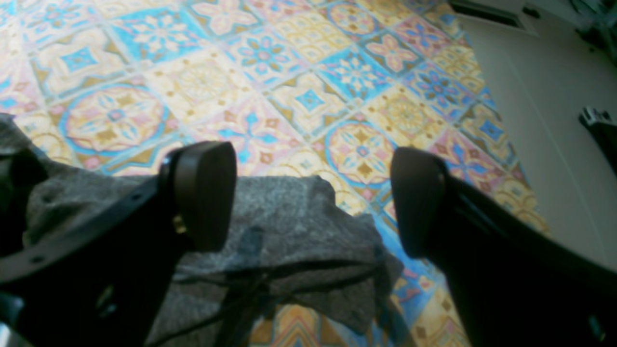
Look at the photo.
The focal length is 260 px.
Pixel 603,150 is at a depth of 382 mm.
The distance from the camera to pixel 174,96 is 270 mm.
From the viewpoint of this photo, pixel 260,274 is 161 mm away.
